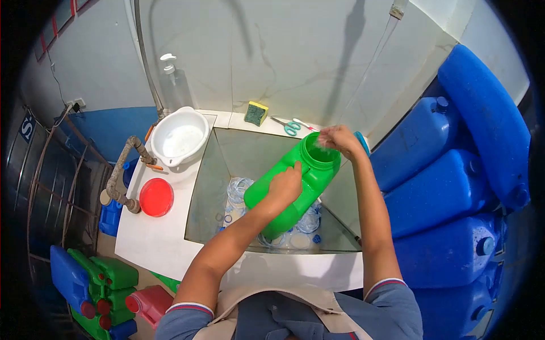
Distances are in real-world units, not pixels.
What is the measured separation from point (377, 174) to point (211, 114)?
0.69 m

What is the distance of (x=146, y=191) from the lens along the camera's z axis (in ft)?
1.41

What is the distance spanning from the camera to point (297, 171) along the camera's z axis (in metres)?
0.42

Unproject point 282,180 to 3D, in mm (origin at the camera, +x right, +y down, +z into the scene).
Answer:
(14, 24, 399)

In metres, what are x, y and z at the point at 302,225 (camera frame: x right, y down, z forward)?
(0.138, 0.298, 0.889)

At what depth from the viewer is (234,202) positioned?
35.11 inches

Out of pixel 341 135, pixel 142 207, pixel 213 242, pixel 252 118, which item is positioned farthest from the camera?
pixel 252 118

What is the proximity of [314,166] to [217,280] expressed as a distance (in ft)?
1.26

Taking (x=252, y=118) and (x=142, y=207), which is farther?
(x=252, y=118)

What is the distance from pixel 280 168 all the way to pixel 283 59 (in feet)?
1.10

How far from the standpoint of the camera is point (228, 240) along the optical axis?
306 mm

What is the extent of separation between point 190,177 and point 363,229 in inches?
20.00

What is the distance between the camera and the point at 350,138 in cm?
37.5

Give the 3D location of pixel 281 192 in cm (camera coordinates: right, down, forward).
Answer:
(0.9, 4.9, 38.2)

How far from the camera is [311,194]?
1.664 feet

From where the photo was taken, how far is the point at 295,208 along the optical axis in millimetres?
470

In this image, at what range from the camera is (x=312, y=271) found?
0.43 meters

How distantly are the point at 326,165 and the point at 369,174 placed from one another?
15.9cm

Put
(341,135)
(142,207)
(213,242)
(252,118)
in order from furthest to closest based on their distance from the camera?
(252,118) > (142,207) > (341,135) > (213,242)

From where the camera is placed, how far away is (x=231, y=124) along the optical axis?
62.8 cm

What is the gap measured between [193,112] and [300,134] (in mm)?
399

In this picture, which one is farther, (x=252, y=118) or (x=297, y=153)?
(x=252, y=118)

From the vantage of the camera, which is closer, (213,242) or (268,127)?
(213,242)
